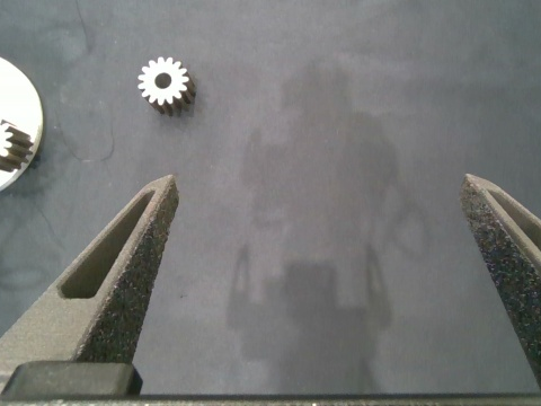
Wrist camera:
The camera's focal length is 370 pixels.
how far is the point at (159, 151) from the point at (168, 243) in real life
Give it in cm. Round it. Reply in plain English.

The 3D distance between the point at (168, 243) and the point at (159, 151) comes to 8 centimeters.

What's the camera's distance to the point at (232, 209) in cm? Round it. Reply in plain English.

The distance from the camera to the point at (232, 209) comes out to 31 centimeters.

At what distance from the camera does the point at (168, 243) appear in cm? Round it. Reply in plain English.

The camera is separated from the point at (168, 243) by 31 centimeters.

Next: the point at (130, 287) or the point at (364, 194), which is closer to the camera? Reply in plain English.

The point at (130, 287) and the point at (364, 194) differ in depth, and the closer of them is the point at (130, 287).

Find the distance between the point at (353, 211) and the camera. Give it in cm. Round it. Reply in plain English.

The photo places the point at (353, 211) at a depth of 31 centimeters.

